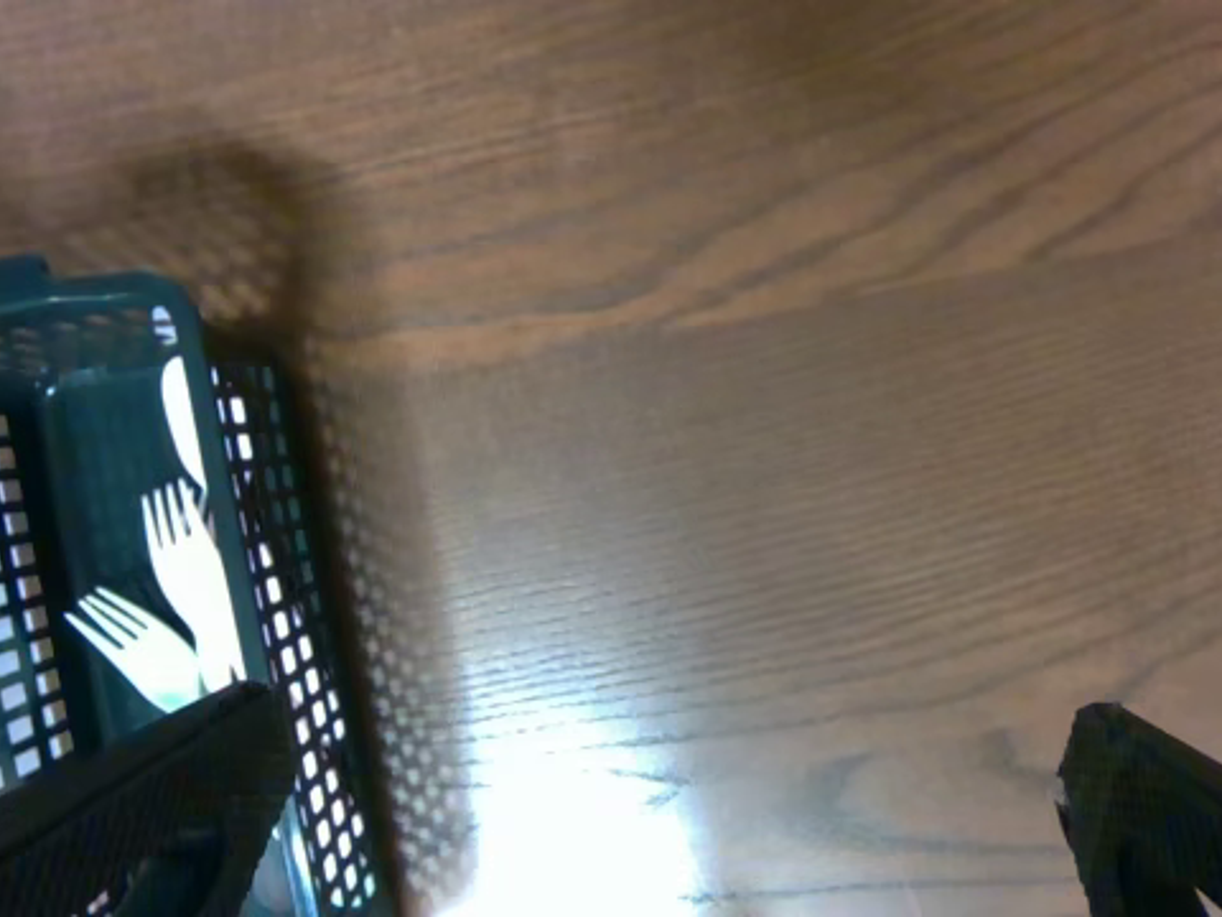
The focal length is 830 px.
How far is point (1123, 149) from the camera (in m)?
0.316
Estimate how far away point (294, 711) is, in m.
0.273
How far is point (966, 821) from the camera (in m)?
0.330
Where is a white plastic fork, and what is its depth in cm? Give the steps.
Pixel: (136, 640)
Edge pixels: (120, 669), (165, 624)
Size in the image = sqrt((165 - 120)^2 + (669 - 624)^2) = 64 px
True size: about 2.4 cm
Distance = focal length * true size / size in the image = 830 * 2.4 / 64 = 31.1 cm
